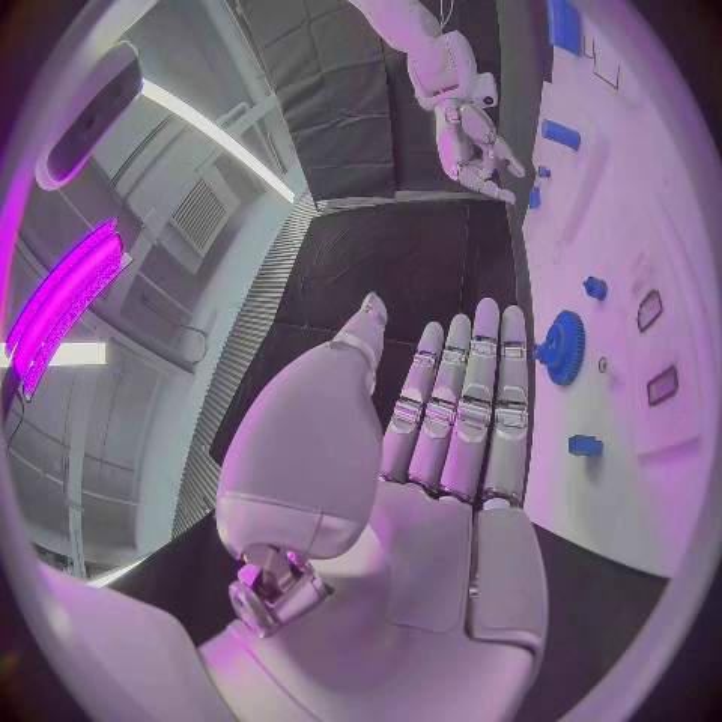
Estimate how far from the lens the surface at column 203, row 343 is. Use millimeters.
It's about 1505 millimeters away.
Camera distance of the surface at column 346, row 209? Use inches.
It's roughly 50.0 inches from the lens.
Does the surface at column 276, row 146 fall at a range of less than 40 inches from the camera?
No.
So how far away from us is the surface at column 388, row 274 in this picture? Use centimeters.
Estimated at 97.4 centimeters.
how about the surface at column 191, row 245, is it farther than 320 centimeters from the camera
No.
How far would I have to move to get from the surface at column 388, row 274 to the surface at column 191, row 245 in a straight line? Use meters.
I get 2.020 meters.
